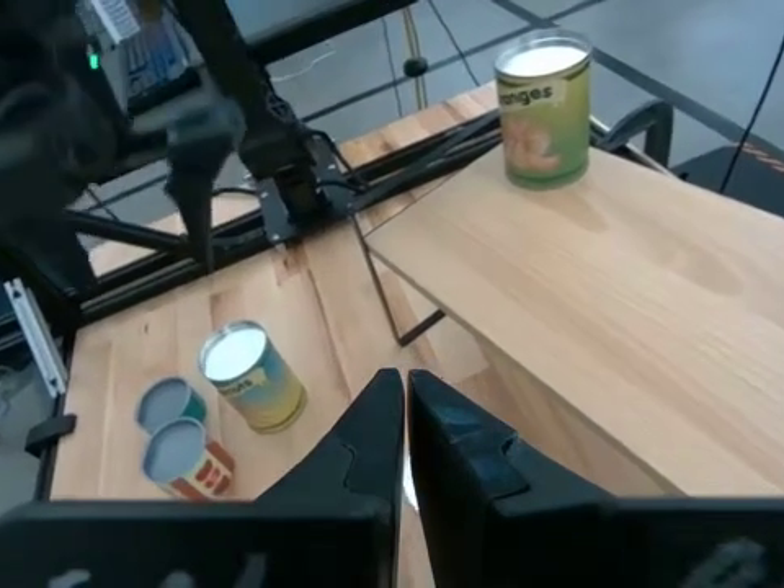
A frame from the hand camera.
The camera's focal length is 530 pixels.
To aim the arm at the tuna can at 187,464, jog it 6.3 inches left and 9.7 inches down.
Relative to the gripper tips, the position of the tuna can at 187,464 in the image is lower.
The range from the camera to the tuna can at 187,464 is 18.2 inches.
